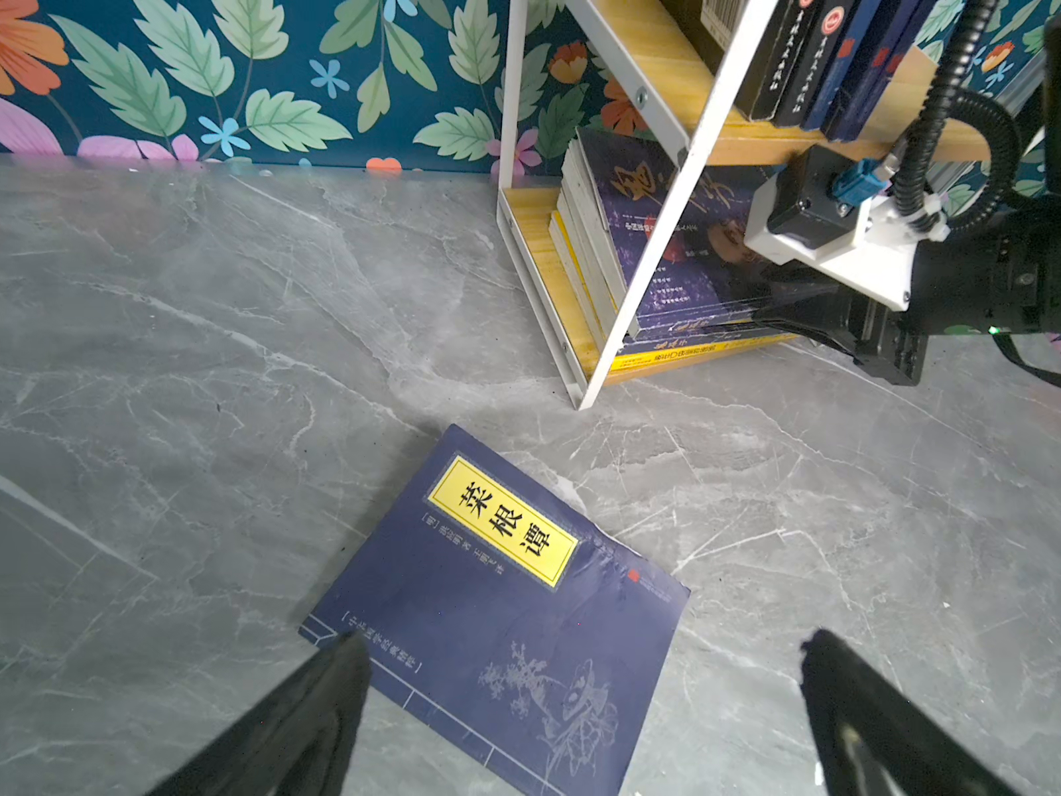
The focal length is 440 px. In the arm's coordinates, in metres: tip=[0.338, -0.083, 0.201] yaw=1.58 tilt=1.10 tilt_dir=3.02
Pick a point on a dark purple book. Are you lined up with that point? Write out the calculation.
Dark purple book: at (628, 206)
Spot straight below the gripper: (500, 710)
Offset right in the picture ≈ 0.052 m
Offset up in the picture ≈ 0.277 m
Picture right, in the arm's axes = (cos(yaw), sin(yaw)) = (cos(1.58), sin(1.58)) = (-0.009, 1.000)
Picture up, in the arm's axes = (-sin(yaw), cos(yaw)) = (-1.000, -0.009)
Move = offset right · picture right + offset up · picture up = 0.052 · (-0.009, 1.000) + 0.277 · (-1.000, -0.009) = (-0.277, 0.050) m
Target = tip + move = (0.338, -0.083) + (-0.277, 0.050) = (0.061, -0.033) m
Length of the move = √((-0.277)² + 0.050²) = 0.281 m
Lined up (within 0.02 m)? 0.281 ≥ 0.02, so no
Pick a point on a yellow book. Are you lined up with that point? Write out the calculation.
Yellow book: at (672, 357)
Spot straight below the gripper: (500, 710)
Offset right in the picture ≈ 0.107 m
Offset up in the picture ≈ 0.214 m
Picture right, in the arm's axes = (cos(yaw), sin(yaw)) = (cos(1.58), sin(1.58)) = (-0.009, 1.000)
Picture up, in the arm's axes = (-sin(yaw), cos(yaw)) = (-1.000, -0.009)
Move = offset right · picture right + offset up · picture up = 0.107 · (-0.009, 1.000) + 0.214 · (-1.000, -0.009) = (-0.215, 0.105) m
Target = tip + move = (0.338, -0.083) + (-0.215, 0.105) = (0.123, 0.022) m
Length of the move = √((-0.215)² + 0.105²) = 0.239 m
Lined up (within 0.02 m)? 0.239 ≥ 0.02, so no
